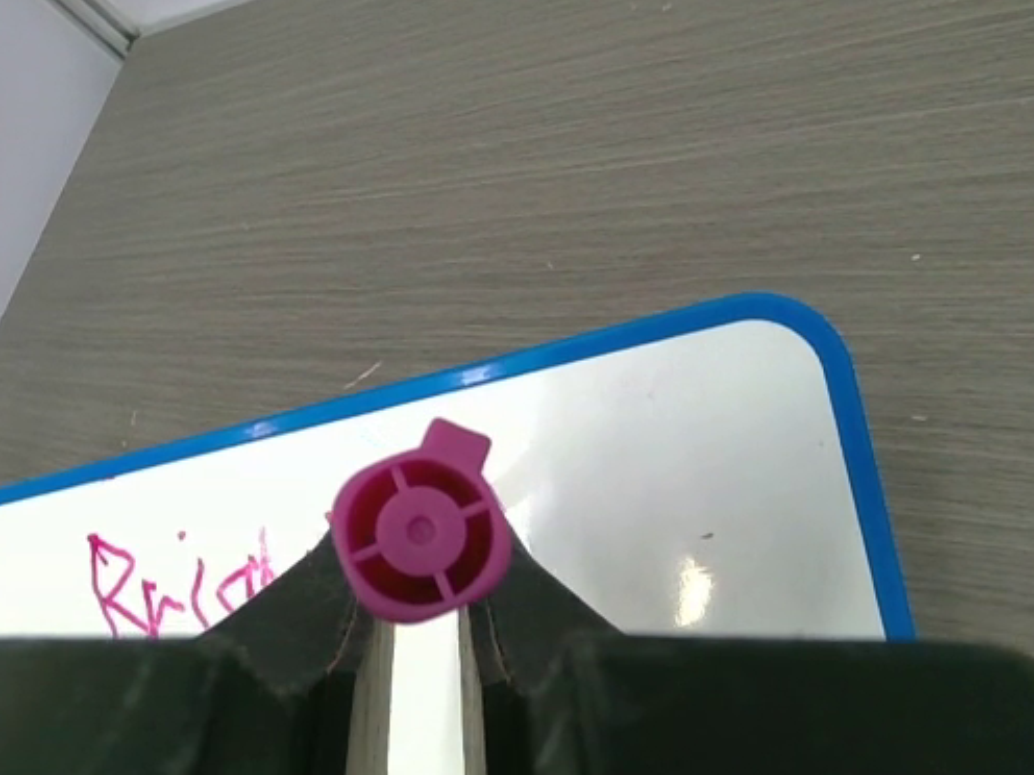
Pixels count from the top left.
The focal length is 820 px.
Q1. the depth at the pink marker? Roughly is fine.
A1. I'd say 8 centimeters.

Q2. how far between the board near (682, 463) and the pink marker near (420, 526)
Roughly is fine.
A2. approx 12 centimeters

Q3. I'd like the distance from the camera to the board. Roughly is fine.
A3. Roughly 19 centimeters.

